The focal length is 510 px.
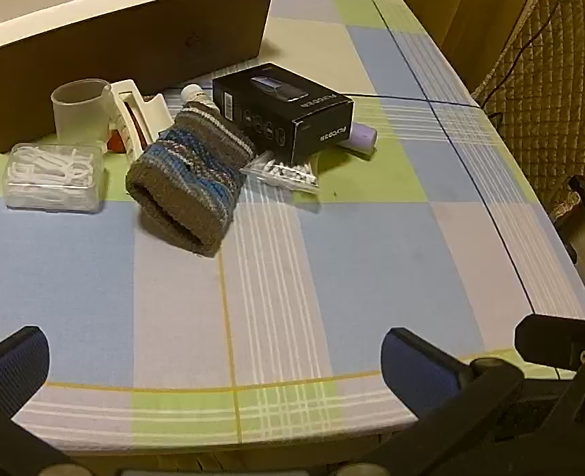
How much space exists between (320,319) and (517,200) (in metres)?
0.308

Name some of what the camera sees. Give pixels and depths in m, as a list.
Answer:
- knitted sleeve [191,184]: 0.412 m
- bench [160,321]: 0.369 m
- brown box [119,47]: 0.441 m
- white-capped tube [193,94]: 0.507 m
- white holder [136,111]: 0.455 m
- translucent cup [81,109]: 0.400 m

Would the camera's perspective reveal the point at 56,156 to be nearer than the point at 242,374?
No

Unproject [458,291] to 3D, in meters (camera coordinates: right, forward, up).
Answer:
(0.155, 0.455, -0.050)

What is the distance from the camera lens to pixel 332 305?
0.415m

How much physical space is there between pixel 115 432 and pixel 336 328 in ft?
0.612

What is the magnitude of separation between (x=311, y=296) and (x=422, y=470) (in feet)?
1.146

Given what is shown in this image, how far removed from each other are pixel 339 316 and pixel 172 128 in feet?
0.716

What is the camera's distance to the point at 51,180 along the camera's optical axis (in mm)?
393

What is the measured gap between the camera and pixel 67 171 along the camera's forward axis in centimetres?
40.3

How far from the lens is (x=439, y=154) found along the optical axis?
0.577 metres

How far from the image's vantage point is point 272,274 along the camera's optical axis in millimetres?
420

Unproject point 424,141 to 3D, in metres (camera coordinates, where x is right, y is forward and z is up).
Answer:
(0.159, 0.585, 0.112)

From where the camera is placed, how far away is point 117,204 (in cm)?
42.6

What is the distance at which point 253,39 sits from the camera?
58.2cm

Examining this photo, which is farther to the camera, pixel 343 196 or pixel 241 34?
pixel 241 34

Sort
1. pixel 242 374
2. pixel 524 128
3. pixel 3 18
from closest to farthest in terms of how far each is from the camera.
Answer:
pixel 242 374
pixel 3 18
pixel 524 128

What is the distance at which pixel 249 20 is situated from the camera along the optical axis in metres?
0.549
